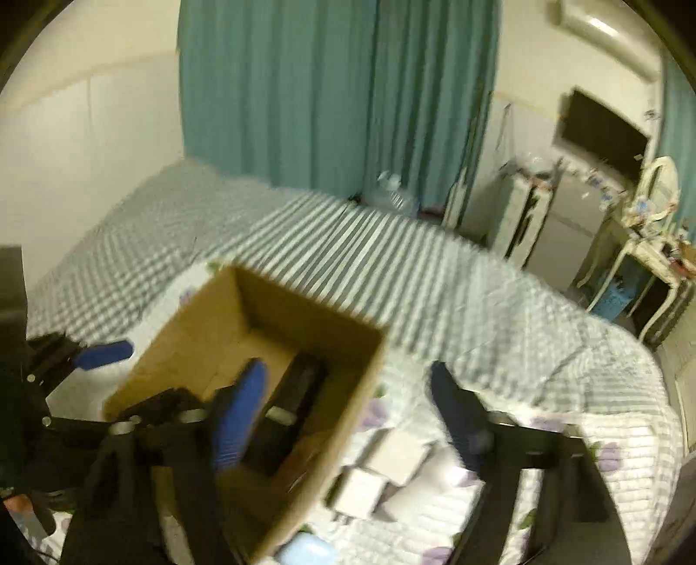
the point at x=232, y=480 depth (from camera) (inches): 8.1
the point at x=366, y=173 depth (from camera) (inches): 85.8
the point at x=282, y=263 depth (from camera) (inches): 16.4
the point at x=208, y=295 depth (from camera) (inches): 9.8
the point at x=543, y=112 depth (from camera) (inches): 45.9
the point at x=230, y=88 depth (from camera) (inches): 31.6
